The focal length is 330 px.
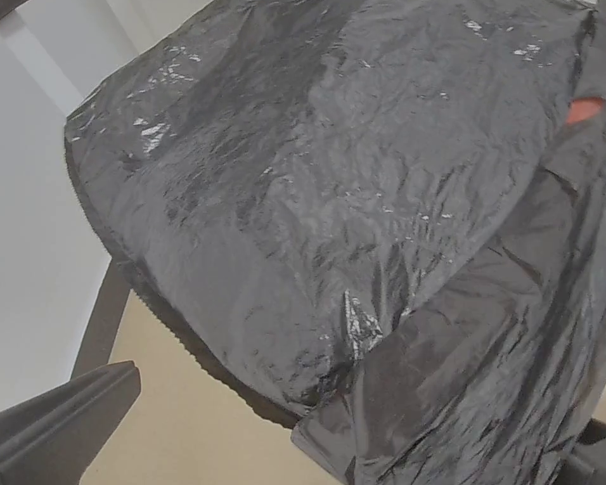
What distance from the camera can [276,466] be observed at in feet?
1.65

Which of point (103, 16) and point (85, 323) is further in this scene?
point (85, 323)

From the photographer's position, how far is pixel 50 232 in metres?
0.55

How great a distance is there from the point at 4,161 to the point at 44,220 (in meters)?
0.14

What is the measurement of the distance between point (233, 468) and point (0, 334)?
477mm

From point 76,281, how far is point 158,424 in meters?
0.35

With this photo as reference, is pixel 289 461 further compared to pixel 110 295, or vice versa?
pixel 110 295

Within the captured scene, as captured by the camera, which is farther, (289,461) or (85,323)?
(85,323)

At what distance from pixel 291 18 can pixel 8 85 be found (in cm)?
55.9

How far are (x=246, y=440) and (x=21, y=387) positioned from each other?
43.5cm

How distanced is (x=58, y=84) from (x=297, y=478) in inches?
24.94

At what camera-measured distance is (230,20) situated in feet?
0.87

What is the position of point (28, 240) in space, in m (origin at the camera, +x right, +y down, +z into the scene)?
(-0.517, 0.008, 0.501)

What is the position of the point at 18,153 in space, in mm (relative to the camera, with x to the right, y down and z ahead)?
(-527, -154, 466)

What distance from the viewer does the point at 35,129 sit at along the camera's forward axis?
495mm

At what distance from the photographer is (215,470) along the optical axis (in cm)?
52.1

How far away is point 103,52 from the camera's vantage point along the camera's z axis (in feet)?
1.74

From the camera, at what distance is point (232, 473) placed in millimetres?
512

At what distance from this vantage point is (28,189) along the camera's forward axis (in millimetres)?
495

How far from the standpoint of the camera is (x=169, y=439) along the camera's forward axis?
56.7cm

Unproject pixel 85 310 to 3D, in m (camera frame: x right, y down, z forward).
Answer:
(-0.477, 0.161, 0.634)
